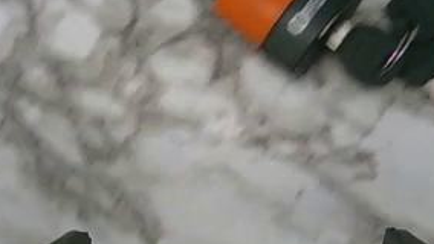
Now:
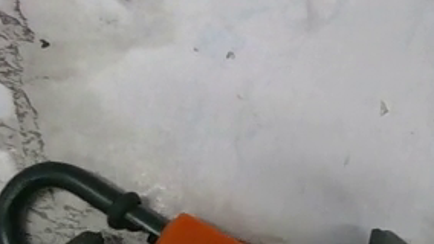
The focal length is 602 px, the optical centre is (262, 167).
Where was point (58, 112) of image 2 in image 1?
out of view
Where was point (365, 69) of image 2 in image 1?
out of view
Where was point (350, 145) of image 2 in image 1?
out of view
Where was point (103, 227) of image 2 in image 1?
out of view
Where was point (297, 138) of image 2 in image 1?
out of view
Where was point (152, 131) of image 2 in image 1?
out of view
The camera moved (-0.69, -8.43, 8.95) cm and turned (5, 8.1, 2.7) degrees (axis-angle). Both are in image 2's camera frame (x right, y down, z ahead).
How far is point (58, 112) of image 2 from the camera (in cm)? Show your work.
Same point in image 1: out of view, so can't triangulate
Depth by eye ≈ 15.9 cm
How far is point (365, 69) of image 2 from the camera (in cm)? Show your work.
Same point in image 1: out of view, so can't triangulate
Depth by eye ≈ 16.4 cm
